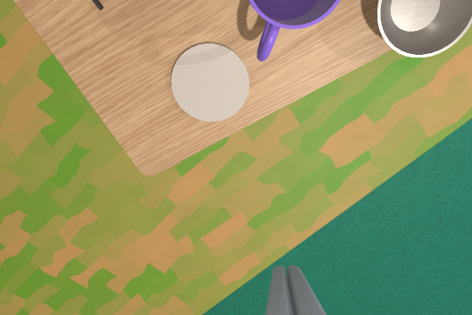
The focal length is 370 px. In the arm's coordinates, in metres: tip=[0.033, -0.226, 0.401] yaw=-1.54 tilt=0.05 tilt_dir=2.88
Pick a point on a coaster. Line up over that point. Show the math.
Coaster: at (210, 82)
Going straight down, the gripper lands at: (255, 69)
Offset right in the image ≈ -0.051 m
Offset up in the image ≈ -0.012 m
Image right, in the arm's axes = (cos(yaw), sin(yaw)) = (cos(-1.54), sin(-1.54)) = (0.031, -1.000)
Image up, in the arm's axes = (-sin(yaw), cos(yaw)) = (1.000, 0.031)
Move = offset right × image right + offset up × image up = -0.051 × (0.031, -1.000) + (-0.012) × (1.000, 0.031) = (-0.014, 0.051) m
New position = tip + move = (0.033, -0.226) + (-0.014, 0.051) = (0.019, -0.175) m
Distance to move = √((-0.014)² + 0.051²) = 0.053 m
Lined up already (within 0.02 m)? 0.053 ≥ 0.02, so no
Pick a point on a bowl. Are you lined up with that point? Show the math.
Bowl: at (424, 24)
Going straight down, the gripper lands at: (255, 69)
Offset right in the image ≈ 0.181 m
Offset up in the image ≈ 0.041 m
Image right, in the arm's axes = (cos(yaw), sin(yaw)) = (cos(-1.54), sin(-1.54)) = (0.031, -1.000)
Image up, in the arm's axes = (-sin(yaw), cos(yaw)) = (1.000, 0.031)
Move = offset right × image right + offset up × image up = 0.181 × (0.031, -1.000) + 0.041 × (1.000, 0.031) = (0.047, -0.180) m
New position = tip + move = (0.033, -0.226) + (0.047, -0.180) = (0.080, -0.406) m
Distance to move = √(0.047² + (-0.180)²) = 0.186 m
Lined up (within 0.02 m)? 0.186 ≥ 0.02, so no
